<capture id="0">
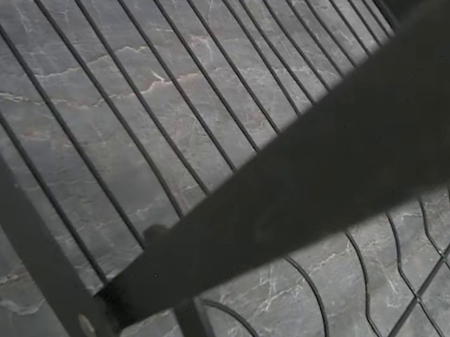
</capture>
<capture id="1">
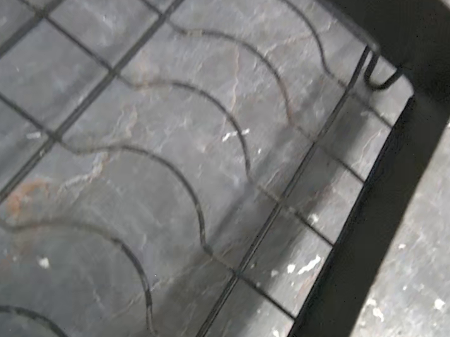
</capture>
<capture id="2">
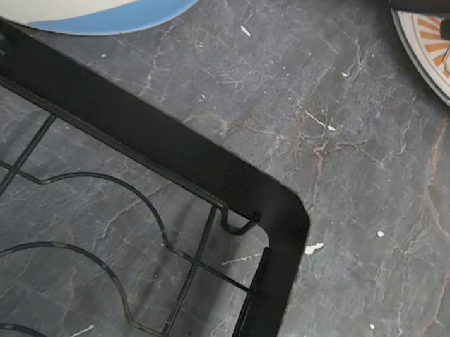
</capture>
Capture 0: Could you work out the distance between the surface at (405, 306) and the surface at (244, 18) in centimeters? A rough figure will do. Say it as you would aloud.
Nineteen centimetres
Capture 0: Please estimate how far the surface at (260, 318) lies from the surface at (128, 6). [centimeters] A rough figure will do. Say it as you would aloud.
Sixteen centimetres
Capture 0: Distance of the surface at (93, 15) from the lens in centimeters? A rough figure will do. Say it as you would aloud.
Twenty-two centimetres
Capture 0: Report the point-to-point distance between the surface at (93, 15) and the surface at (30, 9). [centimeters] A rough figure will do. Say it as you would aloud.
Three centimetres
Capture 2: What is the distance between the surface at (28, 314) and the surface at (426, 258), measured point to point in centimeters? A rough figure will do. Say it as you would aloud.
Twenty-four centimetres
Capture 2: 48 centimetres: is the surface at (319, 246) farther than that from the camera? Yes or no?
No
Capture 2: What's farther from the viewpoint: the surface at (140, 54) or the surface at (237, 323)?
The surface at (140, 54)
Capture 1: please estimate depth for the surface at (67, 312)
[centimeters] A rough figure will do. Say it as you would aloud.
Nineteen centimetres
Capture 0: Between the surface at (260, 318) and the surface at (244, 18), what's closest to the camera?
The surface at (260, 318)
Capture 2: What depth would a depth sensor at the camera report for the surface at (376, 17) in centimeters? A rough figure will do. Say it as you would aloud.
Thirty-five centimetres
